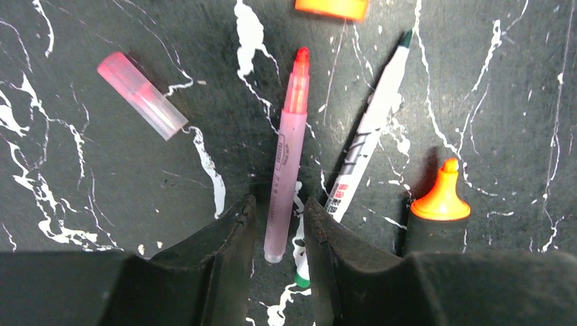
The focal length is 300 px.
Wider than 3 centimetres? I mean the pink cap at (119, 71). no
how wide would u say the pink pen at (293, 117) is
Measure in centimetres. 1.0 centimetres
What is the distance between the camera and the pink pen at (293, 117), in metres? 0.123 metres
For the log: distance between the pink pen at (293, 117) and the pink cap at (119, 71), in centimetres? 7.3 centimetres
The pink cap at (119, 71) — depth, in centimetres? 11.8 centimetres
